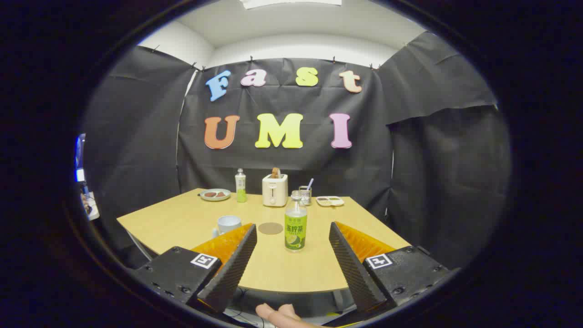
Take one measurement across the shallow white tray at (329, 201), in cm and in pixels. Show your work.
Physical size ≈ 16.7 cm
Edge pixels: (316, 201), (344, 201)
Size in pixels = 344 - 316 = 28 px
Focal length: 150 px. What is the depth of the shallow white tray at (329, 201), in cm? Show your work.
Depth = focal length * physical size / size in pixels = 150 * 16.7 / 28 = 89.5 cm
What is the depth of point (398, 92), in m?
0.78
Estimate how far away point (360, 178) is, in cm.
104.7
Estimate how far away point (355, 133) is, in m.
1.04
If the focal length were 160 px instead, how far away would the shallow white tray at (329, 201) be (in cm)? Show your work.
Depth = focal length * physical size / size in pixels = 160 * 16.7 / 28 = 95.4 cm
